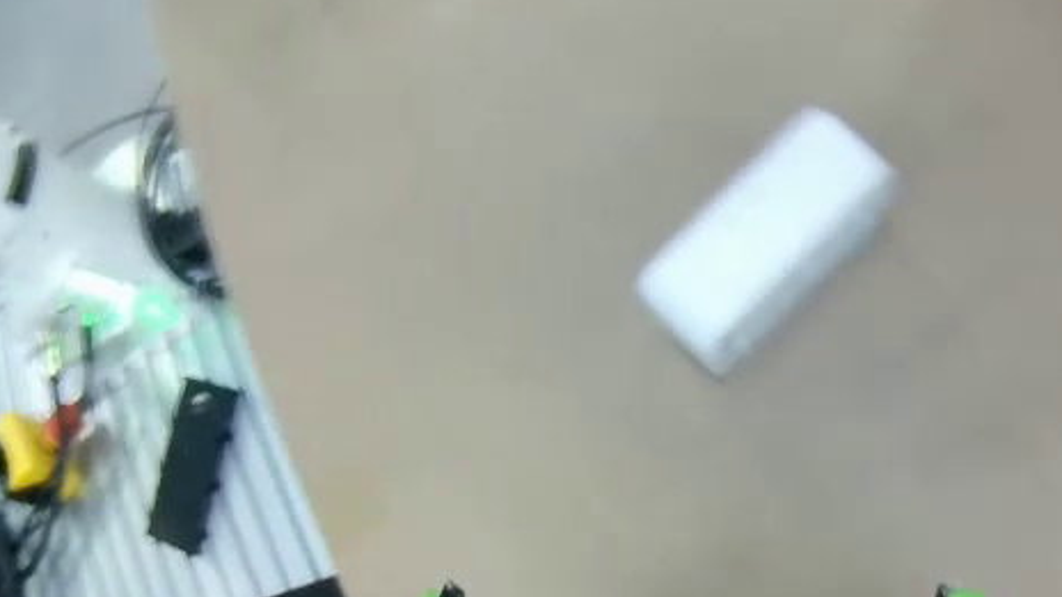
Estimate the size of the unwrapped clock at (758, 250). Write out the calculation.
Actual size: about 13.3 cm
Edges: (673, 336), (866, 144)
Size in the image = sqrt((866 - 673)^2 + (336 - 144)^2) = 272 px
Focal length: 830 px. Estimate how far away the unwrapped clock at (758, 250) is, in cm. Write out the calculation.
Depth = focal length * actual size / size in the image = 830 * 13.3 / 272 = 40.6 cm
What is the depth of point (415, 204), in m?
0.50
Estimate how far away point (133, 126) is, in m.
0.75
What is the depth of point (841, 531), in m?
0.42
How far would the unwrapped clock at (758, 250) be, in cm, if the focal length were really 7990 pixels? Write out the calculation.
Depth = focal length * actual size / size in the image = 7990 * 13.3 / 272 = 390.7 cm
